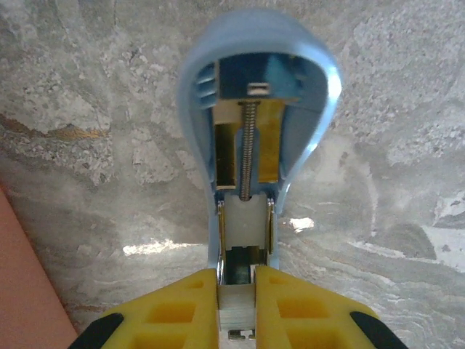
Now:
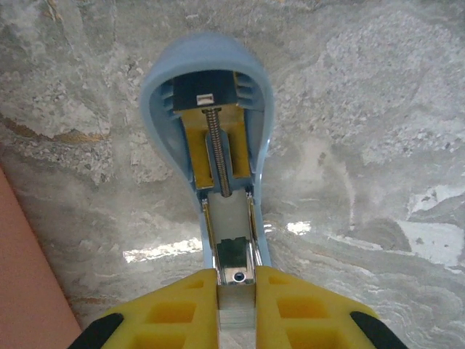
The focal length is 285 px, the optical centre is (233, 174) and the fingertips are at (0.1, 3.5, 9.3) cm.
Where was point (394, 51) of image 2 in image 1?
[429, 39]
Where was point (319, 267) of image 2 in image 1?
[336, 275]
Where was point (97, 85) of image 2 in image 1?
[96, 75]
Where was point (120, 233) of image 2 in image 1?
[121, 238]
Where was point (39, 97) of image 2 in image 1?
[31, 87]
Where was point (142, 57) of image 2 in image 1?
[146, 43]
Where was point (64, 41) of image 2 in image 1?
[58, 25]
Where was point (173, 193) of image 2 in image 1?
[179, 195]
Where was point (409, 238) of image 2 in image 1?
[435, 245]
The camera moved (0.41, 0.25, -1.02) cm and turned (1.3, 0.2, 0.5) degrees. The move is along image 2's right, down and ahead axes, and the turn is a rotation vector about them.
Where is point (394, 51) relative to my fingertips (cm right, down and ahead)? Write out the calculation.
In image 1: (429, 39)
Lens distortion: small
Without the rotation = (429, 39) rotated by (-1.3, -0.2, -0.5) degrees = (424, 45)
Parallax in x = 424 - 394 = 30 px
Pixels from centre = 424 - 233 = 191 px
Depth = (focal length · move right - pixels from centre · move ahead) / parallax = (285 · 0.41 - 191 · (-1.02)) / 30 = (116.85 - (-194.82)) / 30 = 311.67 / 30 = 10.4 cm
Right of the camera = (x - centre x) · depth / focal length = (394 - 233) · 10.4 / 285 = 5.9 cm
Down from the camera = (y - centre y) · depth / focal length = (51 - 174) · 10.4 / 285 = -4.5 cm
From the fingertips = (right, down, depth) - fingertips = (5.9, -4.5, 10.4) - (0.1, 3.5, 9.3) = (5.8, -8.0, 1.1) cm
Is that point where the fingertips would close? no
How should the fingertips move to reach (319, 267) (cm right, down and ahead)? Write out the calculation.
In image 1: (336, 275)
Lens distortion: small
Without the rotation = (336, 275) rotated by (-1.3, -0.2, -0.5) degrees = (337, 281)
Parallax in x = 337 - 319 = 18 px
Pixels from centre = 337 - 233 = 104 px
Depth = (focal length · move right - pixels from centre · move ahead) / parallax = (285 · 0.41 - 104 · (-1.02)) / 18 = (116.85 - (-106.08)) / 18 = 222.93 / 18 = 12.4 cm
Right of the camera = (x - centre x) · depth / focal length = (319 - 233) · 12.4 / 285 = 3.7 cm
Down from the camera = (y - centre y) · depth / focal length = (267 - 174) · 12.4 / 285 = 4.0 cm
From the fingertips = (right, down, depth) - fingertips = (3.7, 4.0, 12.4) - (0.1, 3.5, 9.3) = (3.6, 0.5, 3.1) cm
Is that point where the fingertips would close? no
